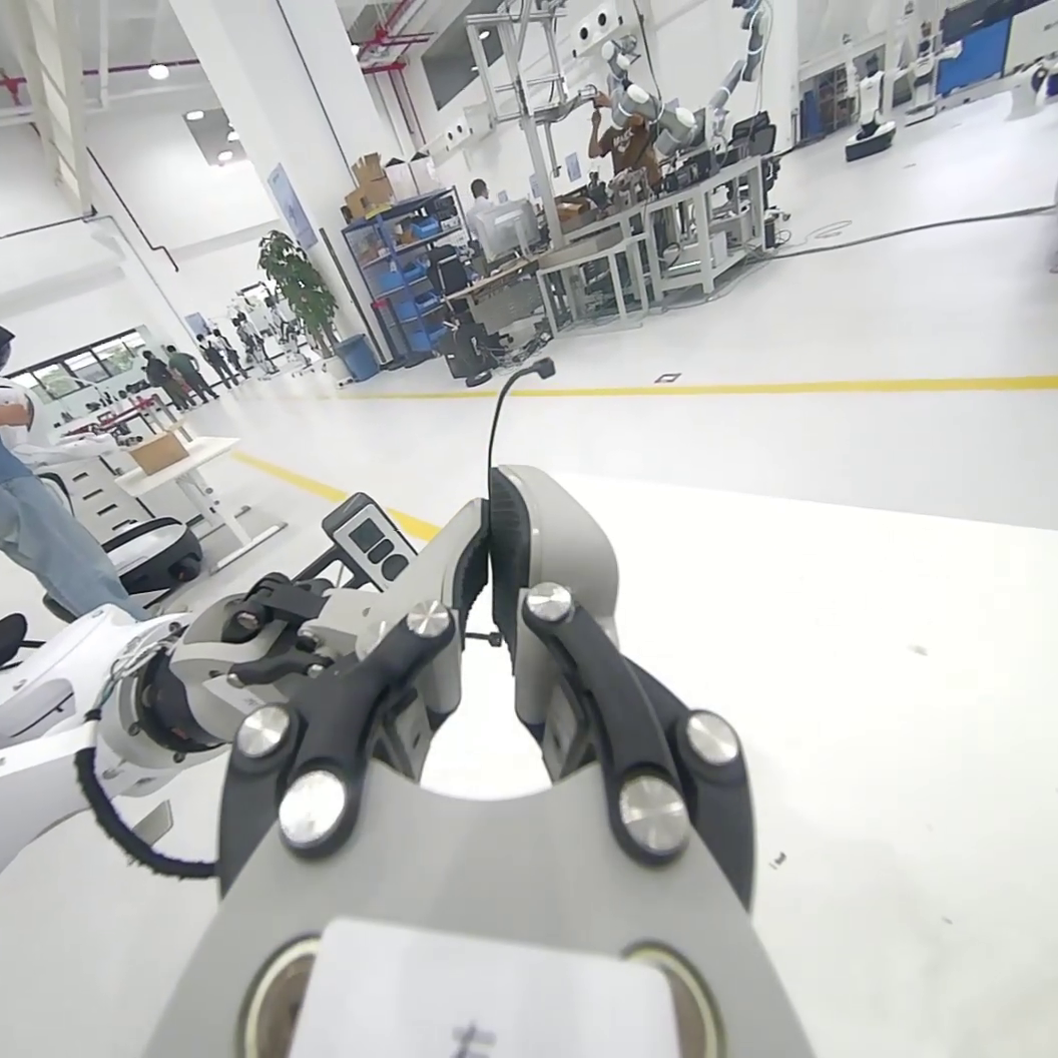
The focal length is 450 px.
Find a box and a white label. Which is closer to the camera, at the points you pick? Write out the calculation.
Box: at (156, 453), depth ≈ 253.9 cm
White label: at (389, 990), depth ≈ 4.3 cm
Compare the depths: 4.3 < 253.9
Closer to the camera: white label
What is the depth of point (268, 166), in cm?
490.7
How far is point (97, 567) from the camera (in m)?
2.000
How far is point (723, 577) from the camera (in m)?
0.486
